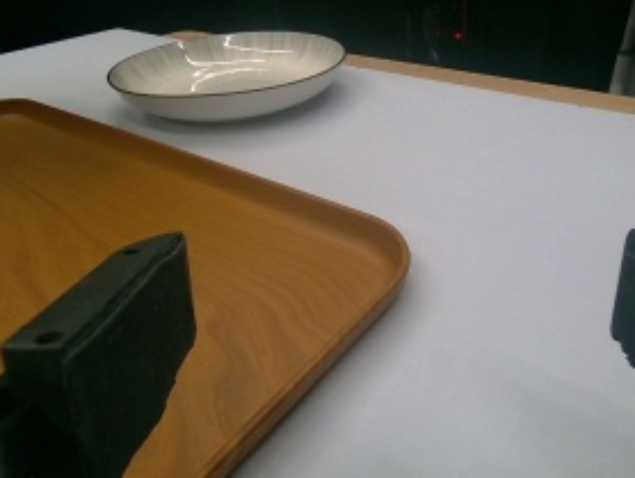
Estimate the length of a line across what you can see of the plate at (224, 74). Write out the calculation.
True size ≈ 16.8 cm
Edge pixels: (108, 76), (334, 76)
Size in pixels = 334 − 108 = 226 px
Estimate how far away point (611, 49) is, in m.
1.465
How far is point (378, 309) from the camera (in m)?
0.176
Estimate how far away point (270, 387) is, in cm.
15.9
